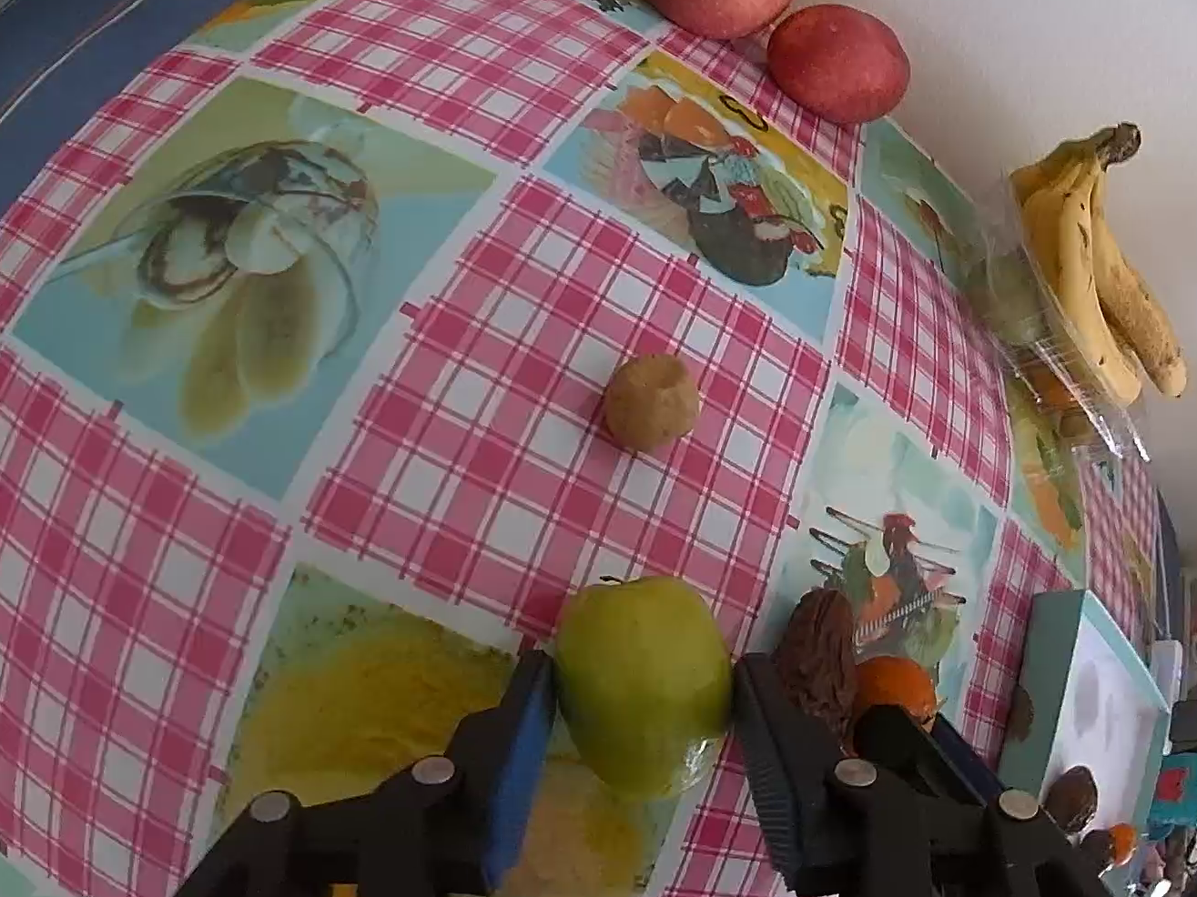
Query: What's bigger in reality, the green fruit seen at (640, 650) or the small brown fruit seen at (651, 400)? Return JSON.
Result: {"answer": "green fruit"}
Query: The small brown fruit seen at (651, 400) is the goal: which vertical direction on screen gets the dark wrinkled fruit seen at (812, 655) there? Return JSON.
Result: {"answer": "up"}
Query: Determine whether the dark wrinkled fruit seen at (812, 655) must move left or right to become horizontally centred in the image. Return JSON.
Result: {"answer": "left"}
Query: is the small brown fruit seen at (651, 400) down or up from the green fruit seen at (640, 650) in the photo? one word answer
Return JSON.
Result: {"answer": "up"}
